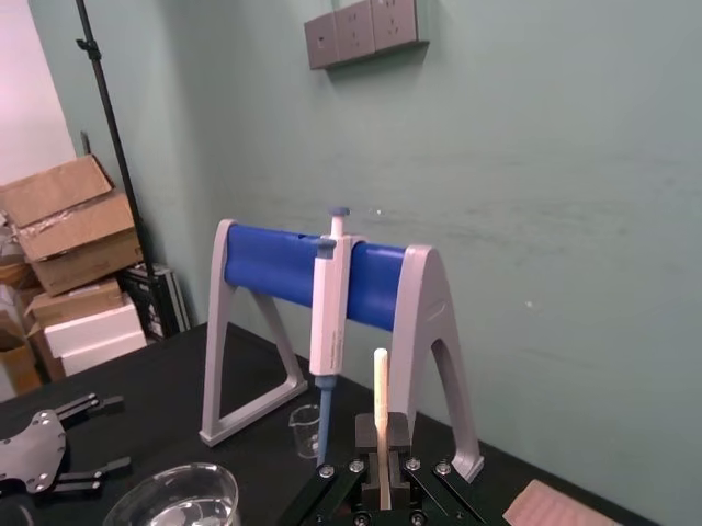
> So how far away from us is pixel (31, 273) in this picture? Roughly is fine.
Somewhere near 74 in.
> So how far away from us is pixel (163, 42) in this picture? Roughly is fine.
Somewhere near 51 in.
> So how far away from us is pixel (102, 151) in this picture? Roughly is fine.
Somewhere near 80 in.
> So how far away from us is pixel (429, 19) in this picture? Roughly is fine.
Somewhere near 27 in.
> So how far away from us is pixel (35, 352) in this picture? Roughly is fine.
Somewhere near 75 in.
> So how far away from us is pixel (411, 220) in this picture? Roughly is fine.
Somewhere near 33 in.
